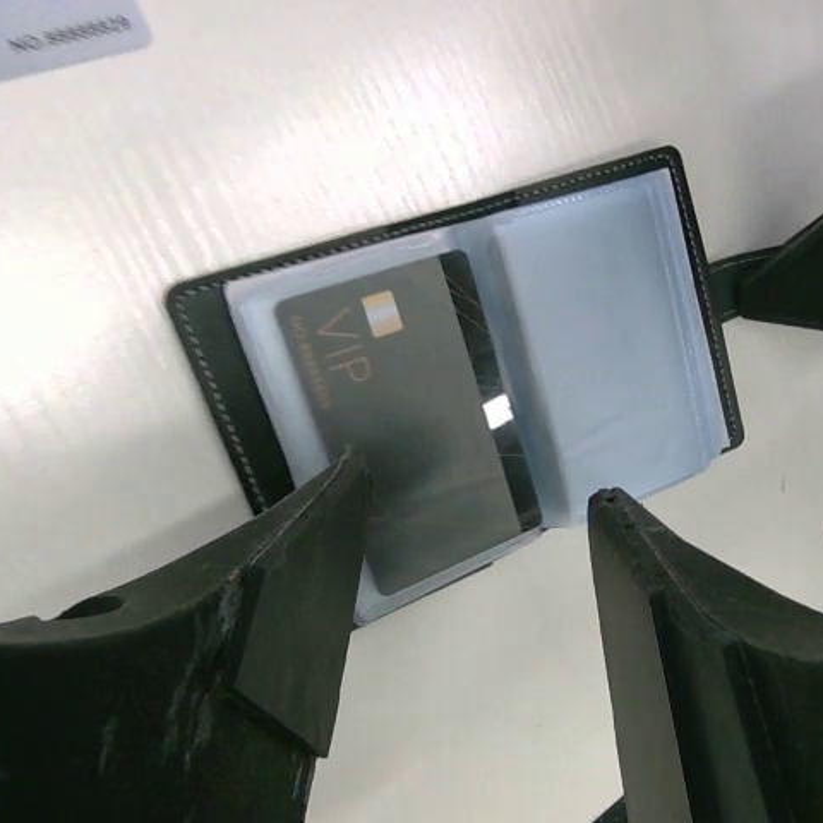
### Treating the picture as a map oriented with north at the top, which is further south: the black VIP card at column 391, row 347 or the thin pale card at column 7, row 38?
the black VIP card

### Reading the image from left to right, which do you come to first, the black VIP card at column 391, row 347 or the thin pale card at column 7, row 38?
the thin pale card

### Turning the picture 90 degrees clockwise into portrait, which half would hold the thin pale card at column 7, row 38, the top or bottom?
top

